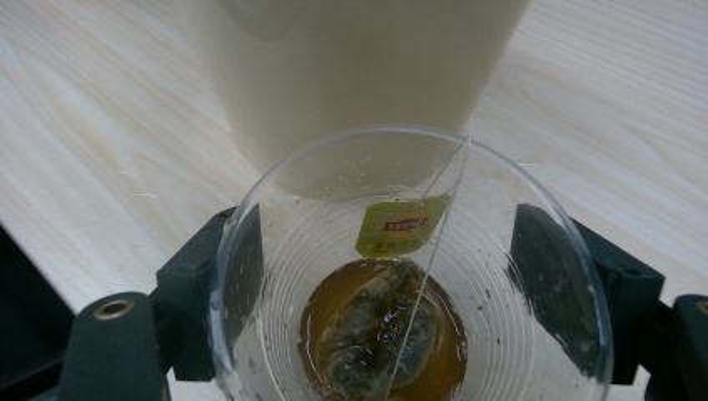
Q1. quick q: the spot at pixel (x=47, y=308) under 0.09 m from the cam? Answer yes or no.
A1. no

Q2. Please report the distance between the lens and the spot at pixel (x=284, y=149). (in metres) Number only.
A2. 0.169

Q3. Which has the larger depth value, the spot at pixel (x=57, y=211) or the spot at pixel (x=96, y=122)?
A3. spot at pixel (x=96, y=122)

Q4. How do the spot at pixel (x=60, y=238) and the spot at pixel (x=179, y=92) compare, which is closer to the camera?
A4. spot at pixel (x=60, y=238)

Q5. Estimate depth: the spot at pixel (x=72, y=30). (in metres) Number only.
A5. 0.251

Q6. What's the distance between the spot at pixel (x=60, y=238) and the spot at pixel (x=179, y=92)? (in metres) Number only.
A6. 0.103

